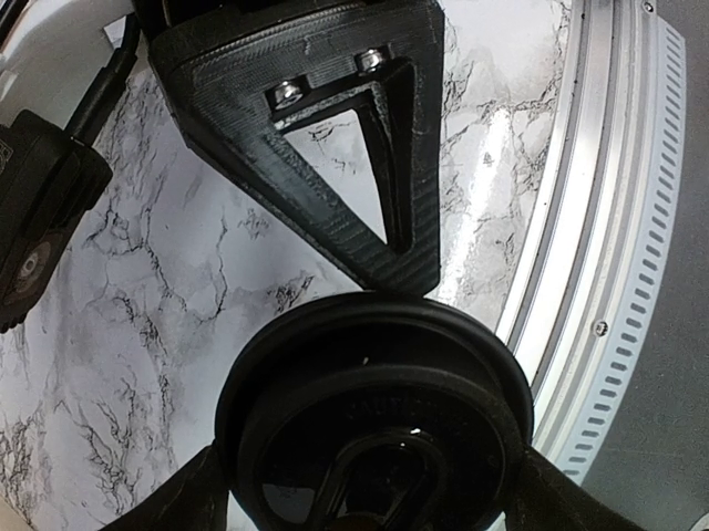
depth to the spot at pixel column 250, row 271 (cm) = 19.6
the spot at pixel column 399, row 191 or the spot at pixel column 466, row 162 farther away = spot at pixel column 466, row 162
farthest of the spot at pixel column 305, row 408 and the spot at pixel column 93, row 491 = spot at pixel column 93, row 491
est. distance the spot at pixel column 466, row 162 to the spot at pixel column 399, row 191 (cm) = 12.1
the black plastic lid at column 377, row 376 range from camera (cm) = 7.1
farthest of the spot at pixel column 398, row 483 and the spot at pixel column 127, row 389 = spot at pixel column 127, row 389
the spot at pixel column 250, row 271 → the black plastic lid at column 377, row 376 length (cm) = 14.1
